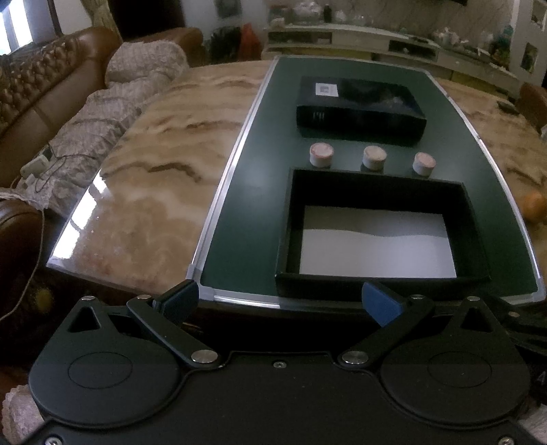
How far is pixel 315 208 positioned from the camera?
0.361 m

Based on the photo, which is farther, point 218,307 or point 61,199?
point 61,199

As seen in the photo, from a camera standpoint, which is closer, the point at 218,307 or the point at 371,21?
the point at 218,307

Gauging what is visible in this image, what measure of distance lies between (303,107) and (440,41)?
2005 mm

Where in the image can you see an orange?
(535, 205)

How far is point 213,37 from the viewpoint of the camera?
5.452 ft

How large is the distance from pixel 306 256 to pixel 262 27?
2.167m

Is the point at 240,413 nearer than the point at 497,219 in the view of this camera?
Yes

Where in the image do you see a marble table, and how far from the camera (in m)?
[146, 177], 0.450 m

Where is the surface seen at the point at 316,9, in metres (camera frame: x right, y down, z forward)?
(0.286, -1.644, 1.477)

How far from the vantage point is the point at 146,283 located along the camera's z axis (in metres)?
0.318

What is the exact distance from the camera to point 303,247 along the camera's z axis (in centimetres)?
32.4

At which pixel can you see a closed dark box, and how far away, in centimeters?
(358, 113), 44.6 centimeters

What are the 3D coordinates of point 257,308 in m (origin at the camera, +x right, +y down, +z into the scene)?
(-0.026, 0.101, 0.283)

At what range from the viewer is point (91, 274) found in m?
0.329

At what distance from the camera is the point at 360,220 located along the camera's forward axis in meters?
0.344

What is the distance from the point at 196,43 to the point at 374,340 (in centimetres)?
175.4

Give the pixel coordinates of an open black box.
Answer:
(376, 245)

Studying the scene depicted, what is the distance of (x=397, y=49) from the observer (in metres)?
1.529

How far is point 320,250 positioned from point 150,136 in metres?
0.492

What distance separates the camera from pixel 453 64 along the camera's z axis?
145.5 centimetres

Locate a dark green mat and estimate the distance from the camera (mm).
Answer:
(249, 212), 368 mm
